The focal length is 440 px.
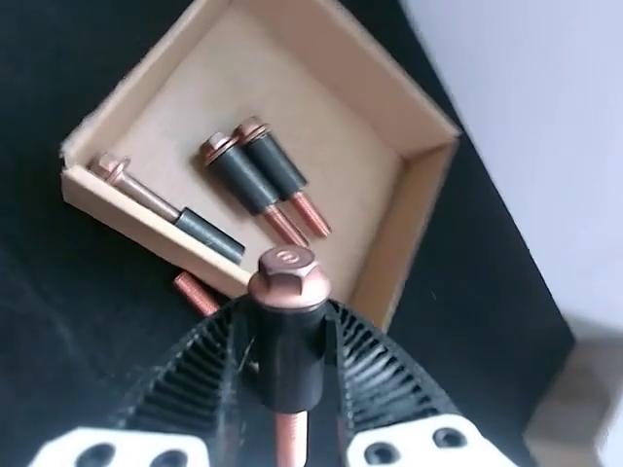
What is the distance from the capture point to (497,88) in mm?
327

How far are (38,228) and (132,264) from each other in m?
0.041

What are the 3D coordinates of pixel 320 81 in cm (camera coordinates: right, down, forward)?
(0.9, -9.0, 27.5)

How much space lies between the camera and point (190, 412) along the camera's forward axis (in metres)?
0.084

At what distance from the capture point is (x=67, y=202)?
0.633 feet

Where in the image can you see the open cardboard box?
(409, 179)

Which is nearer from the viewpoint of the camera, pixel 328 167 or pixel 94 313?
pixel 94 313

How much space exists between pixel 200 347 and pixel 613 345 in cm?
37.4

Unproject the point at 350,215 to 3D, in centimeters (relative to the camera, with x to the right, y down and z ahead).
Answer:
(2.7, -0.7, 27.0)

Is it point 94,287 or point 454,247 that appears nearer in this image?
point 94,287

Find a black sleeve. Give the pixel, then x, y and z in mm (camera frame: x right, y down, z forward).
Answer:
(287,341), at (-5, 30, 118)

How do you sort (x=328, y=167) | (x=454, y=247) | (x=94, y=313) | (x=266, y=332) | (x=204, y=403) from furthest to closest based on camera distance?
(x=454, y=247) > (x=328, y=167) > (x=94, y=313) > (x=266, y=332) > (x=204, y=403)

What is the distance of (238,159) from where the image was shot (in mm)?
223

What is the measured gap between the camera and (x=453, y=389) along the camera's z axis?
300mm

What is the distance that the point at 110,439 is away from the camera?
73 millimetres

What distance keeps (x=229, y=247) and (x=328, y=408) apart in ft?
0.352

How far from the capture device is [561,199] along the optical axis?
33.7 cm

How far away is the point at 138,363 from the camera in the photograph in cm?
19.8

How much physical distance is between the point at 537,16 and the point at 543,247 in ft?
0.589
